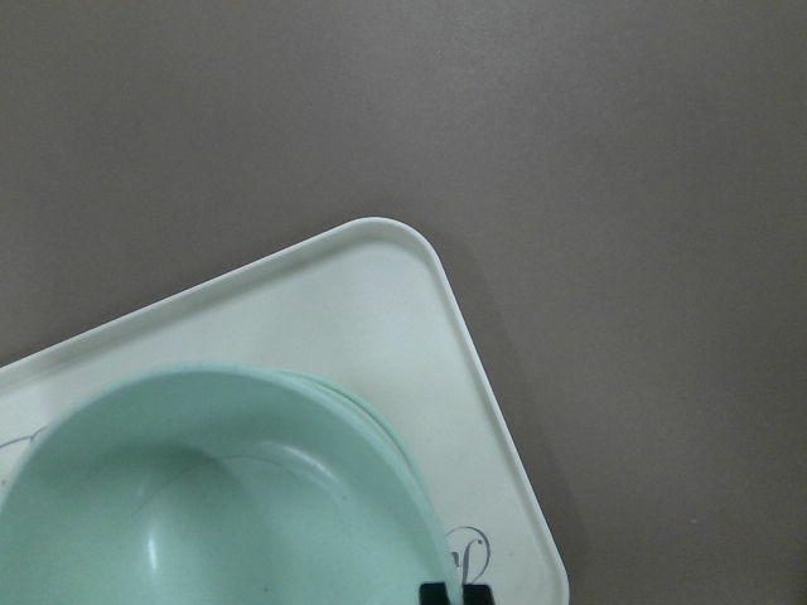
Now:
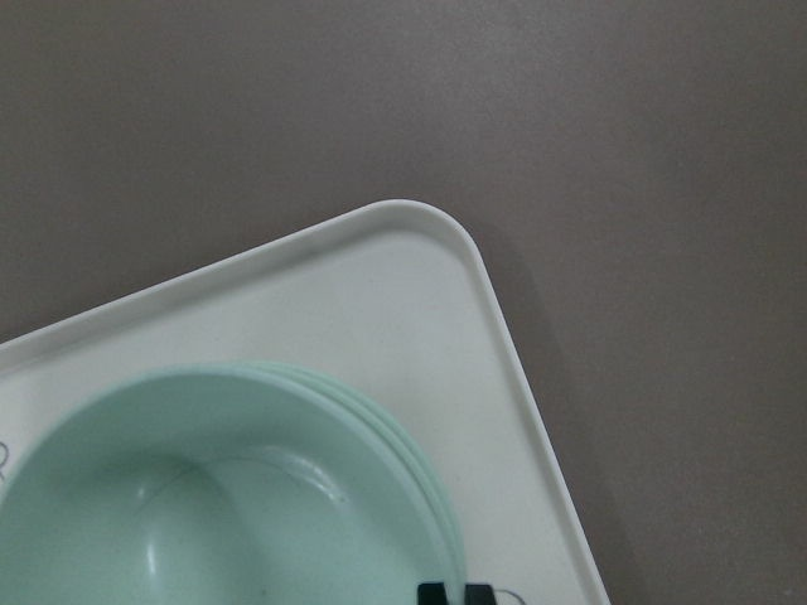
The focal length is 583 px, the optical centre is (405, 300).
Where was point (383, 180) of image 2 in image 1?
[359, 200]
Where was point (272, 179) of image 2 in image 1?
[265, 201]
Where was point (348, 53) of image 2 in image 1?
[326, 90]
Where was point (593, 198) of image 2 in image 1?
[539, 210]
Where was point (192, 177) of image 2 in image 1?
[196, 201]
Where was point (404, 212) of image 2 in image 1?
[377, 227]
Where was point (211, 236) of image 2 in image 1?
[214, 252]
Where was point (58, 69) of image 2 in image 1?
[79, 111]
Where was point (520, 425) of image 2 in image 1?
[479, 406]
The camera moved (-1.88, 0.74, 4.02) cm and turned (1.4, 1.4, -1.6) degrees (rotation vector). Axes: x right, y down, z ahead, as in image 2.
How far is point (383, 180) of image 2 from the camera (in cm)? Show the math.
Same point in image 1: (359, 200)
Lens distortion: small
Corrected for the turn = (359, 200) rotated by (-1.4, -1.4, 1.6) degrees = (347, 213)
Disparity in x = 347 - 383 = -36 px
Pixels from centre = 347 - 405 = -58 px
Depth = (focal length * move right - pixels from centre * move ahead) / disparity = (583 * (-1.88) - (-58) * 4.02) / (-36) = (-1096.04 - (-233.16)) / (-36) = -862.88 / (-36) = 24.0 cm
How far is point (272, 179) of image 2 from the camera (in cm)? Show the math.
Same point in image 1: (265, 201)
Lens distortion: small
Corrected for the turn = (265, 201) rotated by (-1.4, -1.4, 1.6) degrees = (253, 211)
Disparity in y = 211 - 179 = 32 px
Pixels from centre = 211 - 300 = -89 px
Depth = (focal length * move down - pixels from centre * move ahead) / disparity = (583 * 0.74 - (-89) * 4.02) / 32 = (431.42 - (-357.78)) / 32 = 789.2 / 32 = 24.7 cm
